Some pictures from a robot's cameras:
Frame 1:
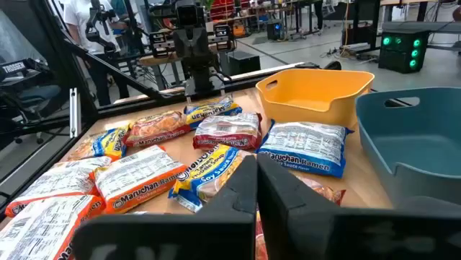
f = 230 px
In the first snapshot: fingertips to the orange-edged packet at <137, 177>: 285 millimeters
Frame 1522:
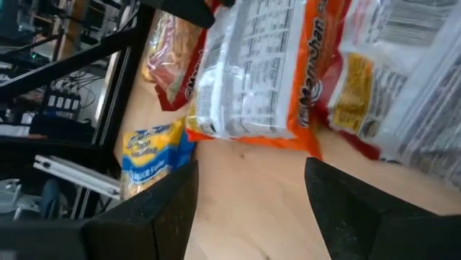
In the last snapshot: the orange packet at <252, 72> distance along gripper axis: 57 millimeters
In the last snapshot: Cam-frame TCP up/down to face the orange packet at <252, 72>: Up
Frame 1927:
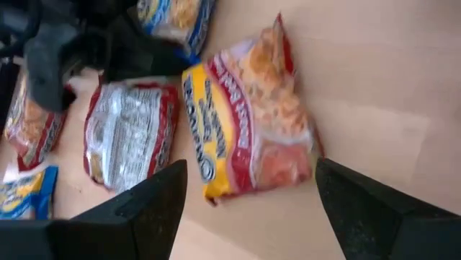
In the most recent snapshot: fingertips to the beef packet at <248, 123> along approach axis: 63 millimeters
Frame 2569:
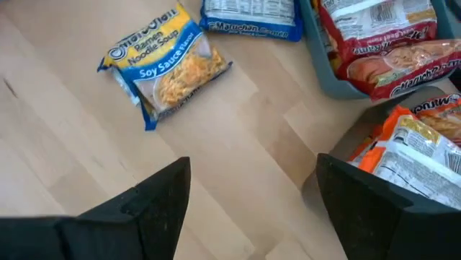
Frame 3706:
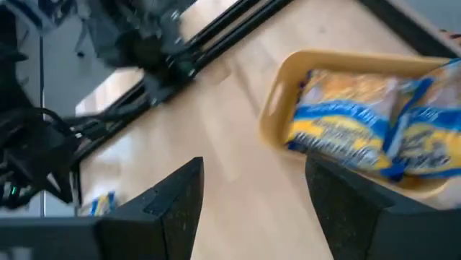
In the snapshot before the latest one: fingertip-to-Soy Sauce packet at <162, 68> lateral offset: 90 millimeters left
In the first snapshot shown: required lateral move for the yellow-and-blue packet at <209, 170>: Left
